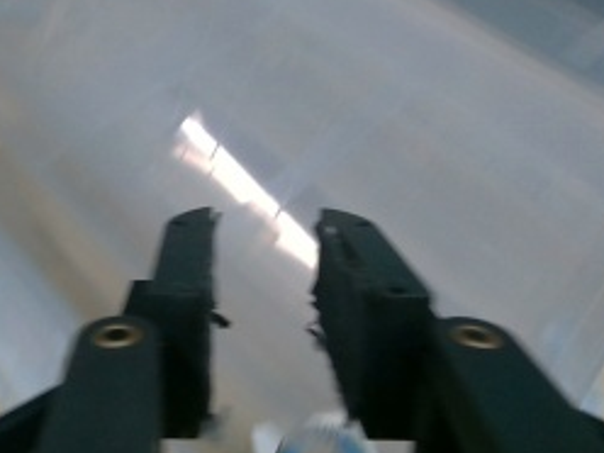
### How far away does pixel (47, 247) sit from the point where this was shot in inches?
11.3in.

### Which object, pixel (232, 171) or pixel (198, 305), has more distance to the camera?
Pixel (232, 171).

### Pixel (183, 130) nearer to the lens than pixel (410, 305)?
No.

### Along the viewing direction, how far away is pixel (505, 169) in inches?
15.3in.

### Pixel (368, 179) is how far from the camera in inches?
14.2in.

